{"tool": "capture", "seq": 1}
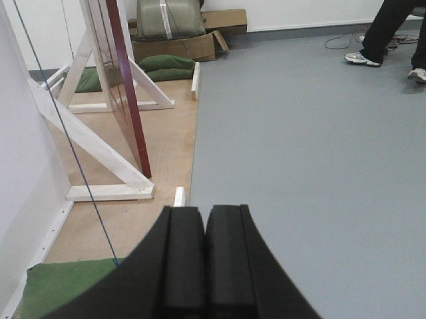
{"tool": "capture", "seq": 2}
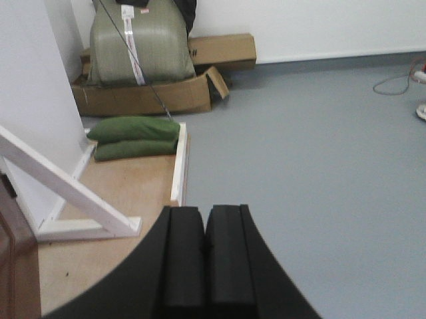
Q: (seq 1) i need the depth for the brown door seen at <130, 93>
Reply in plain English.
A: Roughly 1.39 m from the viewpoint.
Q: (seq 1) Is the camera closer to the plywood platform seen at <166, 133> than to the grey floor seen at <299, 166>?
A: nope
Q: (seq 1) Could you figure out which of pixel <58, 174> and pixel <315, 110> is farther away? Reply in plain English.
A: The farther one is pixel <315, 110>.
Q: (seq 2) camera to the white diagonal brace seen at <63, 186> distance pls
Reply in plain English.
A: Depth: 1.16 m.
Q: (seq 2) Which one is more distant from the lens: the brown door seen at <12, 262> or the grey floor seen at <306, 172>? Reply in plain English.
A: The grey floor is farther.
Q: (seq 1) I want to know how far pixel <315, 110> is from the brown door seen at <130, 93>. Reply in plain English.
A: roughly 1.30 m
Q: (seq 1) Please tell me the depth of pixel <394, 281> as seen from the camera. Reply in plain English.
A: Looks like 1.08 m.
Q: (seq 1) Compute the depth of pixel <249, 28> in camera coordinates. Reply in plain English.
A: Maybe 3.61 m.
